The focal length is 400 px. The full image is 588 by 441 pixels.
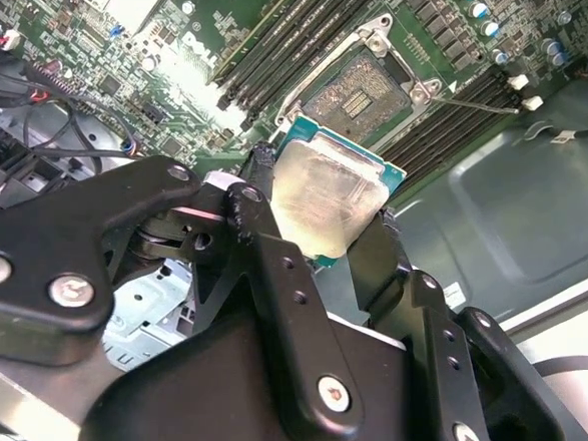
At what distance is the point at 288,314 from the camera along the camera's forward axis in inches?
2.83

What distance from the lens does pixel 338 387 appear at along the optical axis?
0.063 m

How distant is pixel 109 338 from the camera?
1.008 feet

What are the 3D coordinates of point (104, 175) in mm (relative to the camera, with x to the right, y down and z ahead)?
(-43, -10, 90)

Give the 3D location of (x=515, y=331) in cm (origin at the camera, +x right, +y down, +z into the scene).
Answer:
(10.9, 5.5, 19.4)

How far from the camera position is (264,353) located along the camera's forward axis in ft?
0.232

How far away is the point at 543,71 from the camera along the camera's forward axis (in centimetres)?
26.7

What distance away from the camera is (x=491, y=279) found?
225 mm

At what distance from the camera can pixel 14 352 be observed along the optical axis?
5.6 cm

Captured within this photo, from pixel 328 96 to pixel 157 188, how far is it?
20.5cm

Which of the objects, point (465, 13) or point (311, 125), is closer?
point (311, 125)

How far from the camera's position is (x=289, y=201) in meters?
0.143

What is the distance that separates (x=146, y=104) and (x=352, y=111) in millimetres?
147

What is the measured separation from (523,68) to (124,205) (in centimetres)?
26.3

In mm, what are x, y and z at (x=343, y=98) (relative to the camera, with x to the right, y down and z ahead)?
(34, -85, 277)

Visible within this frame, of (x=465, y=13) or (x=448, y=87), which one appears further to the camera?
(x=448, y=87)

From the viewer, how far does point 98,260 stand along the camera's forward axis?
69 mm

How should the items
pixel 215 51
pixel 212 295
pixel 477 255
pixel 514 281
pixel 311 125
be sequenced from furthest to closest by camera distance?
pixel 215 51, pixel 477 255, pixel 514 281, pixel 311 125, pixel 212 295

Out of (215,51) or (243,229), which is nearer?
(243,229)

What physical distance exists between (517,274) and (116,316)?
267mm

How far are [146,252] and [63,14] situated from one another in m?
0.226

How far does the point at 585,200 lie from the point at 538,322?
76mm

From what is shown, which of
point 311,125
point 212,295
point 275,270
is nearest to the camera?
point 275,270
